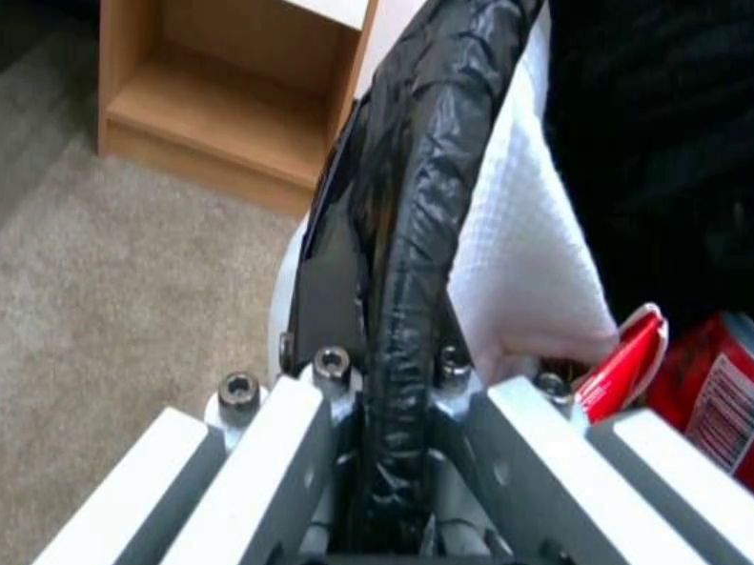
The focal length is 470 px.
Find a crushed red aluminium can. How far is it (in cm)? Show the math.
Position in the image: (624, 373)
Opposite edges: (610, 354), (648, 382)
Size in the image = √((648 - 610)² + (382 - 354)²) = 47 px
Actual size ≈ 1.5 cm
Depth = focal length · actual size / size in the image = 470 · 1.5 / 47 = 15.0 cm
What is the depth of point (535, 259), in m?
0.132
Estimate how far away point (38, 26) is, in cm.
96.5
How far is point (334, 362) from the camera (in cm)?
9.2
